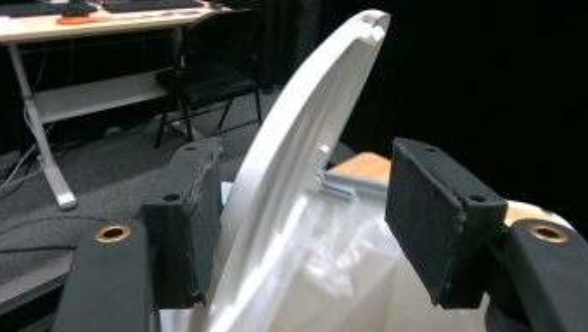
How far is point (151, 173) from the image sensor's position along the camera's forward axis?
6.312ft

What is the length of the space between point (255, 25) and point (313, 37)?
0.389 metres

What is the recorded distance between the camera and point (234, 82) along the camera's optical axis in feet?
6.573

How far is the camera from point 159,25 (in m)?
1.579

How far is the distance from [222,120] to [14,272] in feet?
4.514

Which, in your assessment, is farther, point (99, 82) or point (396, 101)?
point (99, 82)

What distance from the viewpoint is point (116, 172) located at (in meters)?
1.901

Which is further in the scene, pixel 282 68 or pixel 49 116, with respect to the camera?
pixel 282 68

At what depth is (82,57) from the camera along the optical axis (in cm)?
194.3

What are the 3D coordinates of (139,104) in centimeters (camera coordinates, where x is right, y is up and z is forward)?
(-95.1, 37.6, 228.0)

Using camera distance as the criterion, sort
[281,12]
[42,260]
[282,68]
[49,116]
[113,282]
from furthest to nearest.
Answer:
[282,68]
[281,12]
[49,116]
[42,260]
[113,282]

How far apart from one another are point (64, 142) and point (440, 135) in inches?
75.69

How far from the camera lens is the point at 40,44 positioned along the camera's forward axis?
1782mm

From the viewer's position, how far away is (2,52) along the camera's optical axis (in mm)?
1661

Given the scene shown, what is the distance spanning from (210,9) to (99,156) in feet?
3.218

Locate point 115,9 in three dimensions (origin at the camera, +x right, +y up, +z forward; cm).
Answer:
(-78.7, 68.8, 163.5)

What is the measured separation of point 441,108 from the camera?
1354mm

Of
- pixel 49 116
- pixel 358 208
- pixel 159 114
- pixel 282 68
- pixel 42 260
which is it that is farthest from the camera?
pixel 282 68

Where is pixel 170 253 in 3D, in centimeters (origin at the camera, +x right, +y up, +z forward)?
(-2.6, -1.8, 7.7)

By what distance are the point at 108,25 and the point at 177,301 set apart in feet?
5.341

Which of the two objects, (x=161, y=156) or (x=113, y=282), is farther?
(x=161, y=156)

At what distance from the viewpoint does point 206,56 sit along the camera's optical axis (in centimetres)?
224.1

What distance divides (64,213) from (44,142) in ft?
1.350
